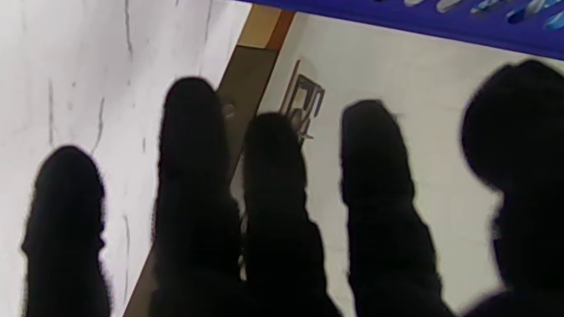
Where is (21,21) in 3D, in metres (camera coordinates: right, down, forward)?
(-0.136, -0.072, 0.222)

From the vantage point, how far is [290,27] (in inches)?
25.14

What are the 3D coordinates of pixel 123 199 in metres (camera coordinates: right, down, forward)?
(-0.142, 0.037, 0.392)

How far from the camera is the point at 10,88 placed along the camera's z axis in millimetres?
226

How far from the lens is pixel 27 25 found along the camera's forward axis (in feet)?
0.746

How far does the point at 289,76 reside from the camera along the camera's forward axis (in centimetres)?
62.4

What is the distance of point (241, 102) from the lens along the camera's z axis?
24.70 inches

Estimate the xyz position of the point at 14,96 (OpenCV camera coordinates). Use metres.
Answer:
(-0.144, -0.034, 0.230)

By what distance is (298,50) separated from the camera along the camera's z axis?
631 millimetres

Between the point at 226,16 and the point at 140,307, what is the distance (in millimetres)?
383

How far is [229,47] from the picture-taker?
1.628ft

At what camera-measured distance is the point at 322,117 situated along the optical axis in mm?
610

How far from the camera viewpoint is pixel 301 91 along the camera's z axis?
618mm
